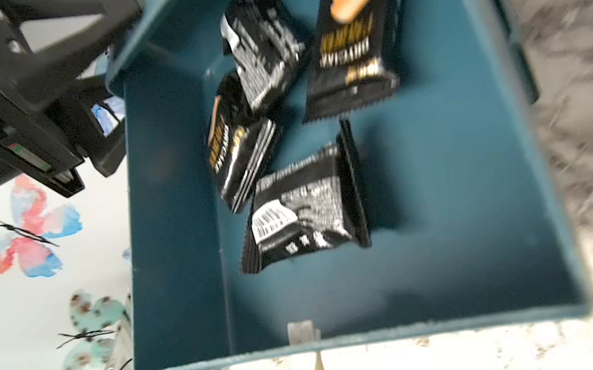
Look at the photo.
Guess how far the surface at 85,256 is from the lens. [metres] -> 0.601
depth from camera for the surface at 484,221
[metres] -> 0.126
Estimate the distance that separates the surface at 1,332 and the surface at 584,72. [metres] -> 0.766
